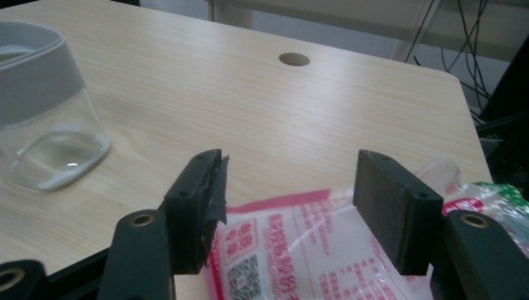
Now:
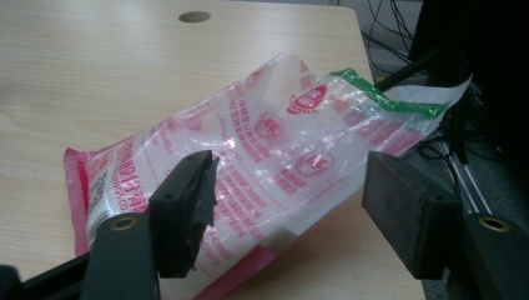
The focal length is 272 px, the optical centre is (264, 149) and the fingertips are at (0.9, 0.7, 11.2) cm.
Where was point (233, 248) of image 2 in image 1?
out of view
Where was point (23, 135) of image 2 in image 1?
[140, 163]
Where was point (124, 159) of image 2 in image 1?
[278, 250]
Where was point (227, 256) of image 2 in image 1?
out of view
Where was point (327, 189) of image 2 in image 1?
out of view
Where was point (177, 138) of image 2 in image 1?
[334, 239]
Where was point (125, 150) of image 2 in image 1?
[276, 236]
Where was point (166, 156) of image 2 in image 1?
[323, 259]
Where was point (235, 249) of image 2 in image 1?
out of view
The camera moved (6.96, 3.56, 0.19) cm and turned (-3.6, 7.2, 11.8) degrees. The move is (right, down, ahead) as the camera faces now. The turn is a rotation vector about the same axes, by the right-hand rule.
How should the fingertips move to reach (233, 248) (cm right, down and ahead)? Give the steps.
Match in image 1: out of view, so can't triangulate
Estimated depth ≈ 11.7 cm
Right of the camera = (x - centre x) * depth / focal length = (233 - 264) * 11.7 / 272 = -1.3 cm
Down from the camera = (y - centre y) * depth / focal length = (248 - 149) * 11.7 / 272 = 4.3 cm
Offset = (right, down, depth) - fingertips = (-1.3, 4.3, 11.7) - (0.9, 0.7, 11.2) = (-2.2, 3.6, 0.5) cm
Between the fingers? no
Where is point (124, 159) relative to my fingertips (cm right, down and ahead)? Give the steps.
Match in image 1: (278, 250)
Lens distortion: small
Corrected for the turn = (278, 250) rotated by (3.6, -7.2, -11.8) degrees = (262, 229)
Disparity in x = 262 - 124 = 138 px
Pixels from centre = 262 - 264 = -2 px
Depth = (focal length * move right - pixels from centre * move ahead) / disparity = (272 * 6.96 - (-2) * 0.19) / 138 = (1893.12 - (-0.38)) / 138 = 1893.5 / 138 = 13.7 cm
Right of the camera = (x - centre x) * depth / focal length = (124 - 264) * 13.7 / 272 = -7.1 cm
Down from the camera = (y - centre y) * depth / focal length = (159 - 149) * 13.7 / 272 = 0.5 cm
Offset = (right, down, depth) - fingertips = (-7.1, 0.5, 13.7) - (0.9, 0.7, 11.2) = (-8.0, -0.2, 2.5) cm
Between the fingers? no
